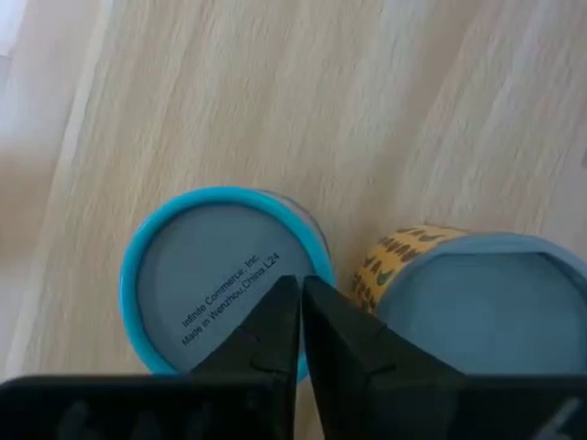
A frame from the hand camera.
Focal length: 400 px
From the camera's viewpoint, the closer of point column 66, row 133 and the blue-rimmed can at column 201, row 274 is the blue-rimmed can at column 201, row 274.
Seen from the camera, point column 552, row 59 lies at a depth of 156 millimeters.
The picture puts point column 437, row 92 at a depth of 159 millimeters.
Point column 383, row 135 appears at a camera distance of 161 millimeters.
